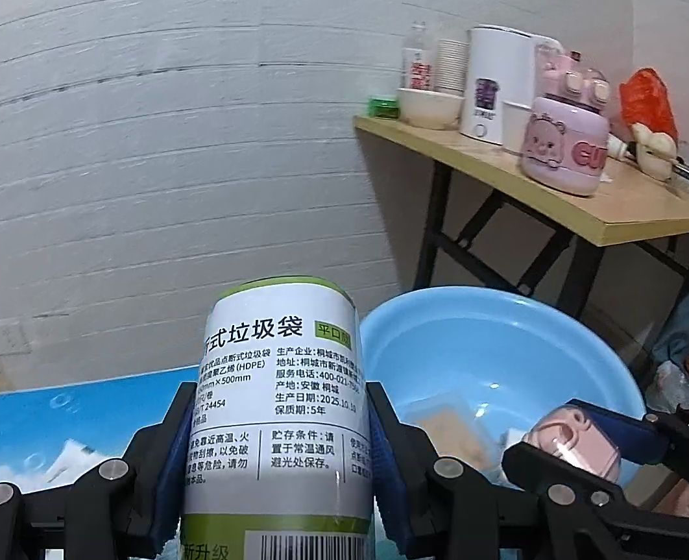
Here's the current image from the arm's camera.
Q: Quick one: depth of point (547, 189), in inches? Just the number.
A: 16
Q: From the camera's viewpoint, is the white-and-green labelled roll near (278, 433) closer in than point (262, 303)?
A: yep
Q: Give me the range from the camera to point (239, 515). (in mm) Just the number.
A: 68
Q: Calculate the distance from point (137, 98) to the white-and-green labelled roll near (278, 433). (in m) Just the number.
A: 0.73
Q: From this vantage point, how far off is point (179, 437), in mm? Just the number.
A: 87
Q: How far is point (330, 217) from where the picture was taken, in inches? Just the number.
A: 35
